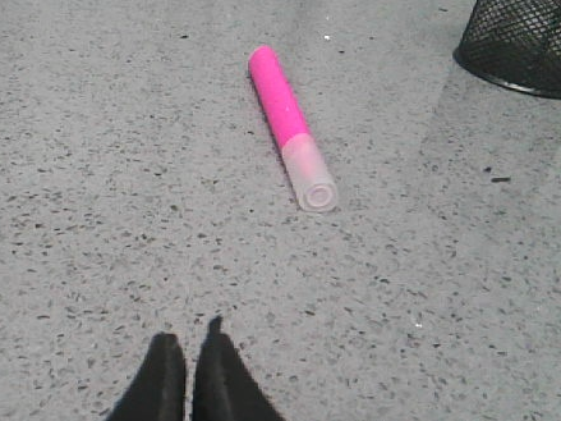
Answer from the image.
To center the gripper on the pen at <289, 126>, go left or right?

Right

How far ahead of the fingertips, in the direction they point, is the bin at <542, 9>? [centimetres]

Roughly 26 cm

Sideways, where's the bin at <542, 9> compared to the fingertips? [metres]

Right: 0.19 m

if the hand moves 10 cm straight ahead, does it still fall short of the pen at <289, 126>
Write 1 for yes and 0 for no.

1

